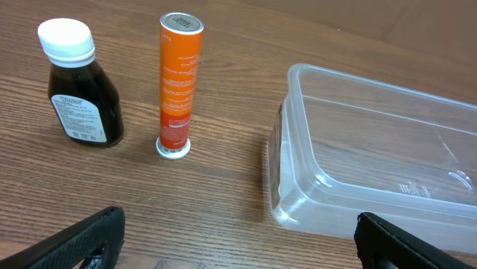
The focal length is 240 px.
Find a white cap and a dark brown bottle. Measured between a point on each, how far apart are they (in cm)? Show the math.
White cap: at (65, 36), depth ~ 15.5 cm
Dark brown bottle: at (83, 96), depth ~ 18.3 cm
Difference across the image ~ 3.5 cm
Depth difference = 18.3 - 15.5 = 2.8 cm
Distance = sqrt(difference across the image**2 + depth difference**2) = sqrt(3.5**2 + 2.8**2) = 4.5 cm
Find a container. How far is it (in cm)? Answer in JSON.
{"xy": [181, 26], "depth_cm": 15.0}
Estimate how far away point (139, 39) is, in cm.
35.6
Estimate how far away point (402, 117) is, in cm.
27.0
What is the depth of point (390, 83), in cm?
46.0
